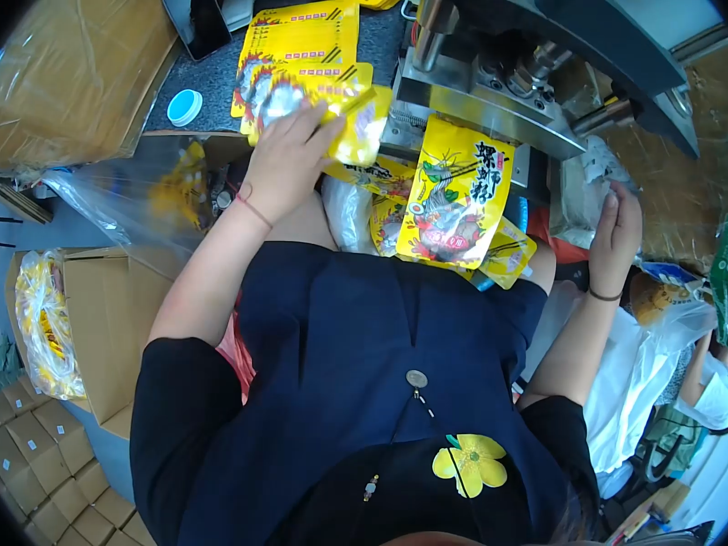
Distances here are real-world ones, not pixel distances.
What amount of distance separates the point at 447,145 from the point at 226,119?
30.9cm

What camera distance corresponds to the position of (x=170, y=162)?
63.0 centimetres

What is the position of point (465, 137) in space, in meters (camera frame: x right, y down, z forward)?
(0.120, -0.161, 0.291)

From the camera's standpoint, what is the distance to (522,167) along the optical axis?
1.127ft

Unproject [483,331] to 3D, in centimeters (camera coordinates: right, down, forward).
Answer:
(18.1, 8.8, 39.4)

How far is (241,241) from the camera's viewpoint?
289mm

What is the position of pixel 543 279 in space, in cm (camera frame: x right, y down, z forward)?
(39.7, 1.5, 53.5)

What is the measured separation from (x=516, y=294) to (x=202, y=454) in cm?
54.8

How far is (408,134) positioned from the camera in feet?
1.111

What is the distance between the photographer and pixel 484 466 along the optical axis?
0.656 feet

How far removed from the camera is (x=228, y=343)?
603mm

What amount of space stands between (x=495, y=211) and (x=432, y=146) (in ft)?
0.354

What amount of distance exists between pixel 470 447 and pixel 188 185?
87.4 cm

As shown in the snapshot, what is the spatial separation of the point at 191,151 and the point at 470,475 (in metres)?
0.947

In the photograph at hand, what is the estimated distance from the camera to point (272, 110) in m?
0.328

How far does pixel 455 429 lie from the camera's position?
0.228 metres

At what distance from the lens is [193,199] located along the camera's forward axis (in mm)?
712
